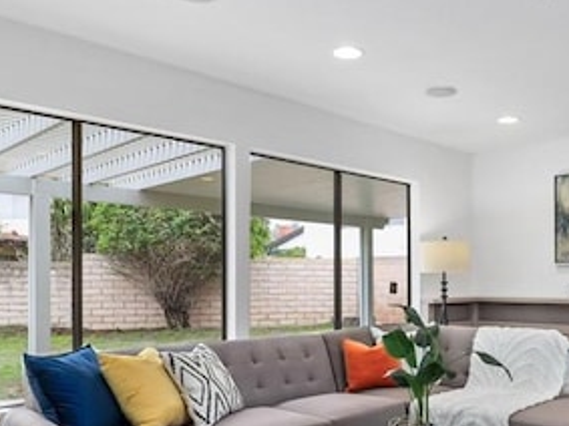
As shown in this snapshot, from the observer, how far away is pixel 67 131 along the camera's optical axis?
376 centimetres

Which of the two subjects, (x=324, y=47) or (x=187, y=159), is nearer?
(x=324, y=47)

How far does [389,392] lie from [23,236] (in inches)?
87.6

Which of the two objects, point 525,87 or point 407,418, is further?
point 525,87

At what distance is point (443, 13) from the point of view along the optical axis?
301cm

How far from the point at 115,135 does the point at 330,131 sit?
1597 millimetres

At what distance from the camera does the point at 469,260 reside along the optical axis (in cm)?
531

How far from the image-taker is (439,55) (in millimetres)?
3559

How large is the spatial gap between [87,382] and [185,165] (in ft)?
5.59

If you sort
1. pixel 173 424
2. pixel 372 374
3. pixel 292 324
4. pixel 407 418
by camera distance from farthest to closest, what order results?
pixel 292 324, pixel 372 374, pixel 173 424, pixel 407 418

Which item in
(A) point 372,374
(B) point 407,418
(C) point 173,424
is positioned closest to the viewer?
(B) point 407,418

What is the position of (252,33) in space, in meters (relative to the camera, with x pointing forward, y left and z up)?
(3.43, 0.14, 0.90)

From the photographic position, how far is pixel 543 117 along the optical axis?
4689 mm

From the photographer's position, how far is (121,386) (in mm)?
3021

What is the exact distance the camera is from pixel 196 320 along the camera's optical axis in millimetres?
4143

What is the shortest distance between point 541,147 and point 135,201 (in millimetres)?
3503

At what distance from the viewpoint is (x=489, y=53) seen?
3469 millimetres

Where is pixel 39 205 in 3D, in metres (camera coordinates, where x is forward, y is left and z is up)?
(3.66, 1.26, 0.02)

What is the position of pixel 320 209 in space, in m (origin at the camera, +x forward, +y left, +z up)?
(4.94, -0.30, 0.02)

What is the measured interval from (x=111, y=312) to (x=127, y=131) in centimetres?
105

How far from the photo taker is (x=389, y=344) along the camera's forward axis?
250cm

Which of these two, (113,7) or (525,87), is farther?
(525,87)

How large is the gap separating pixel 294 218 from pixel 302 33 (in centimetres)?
167
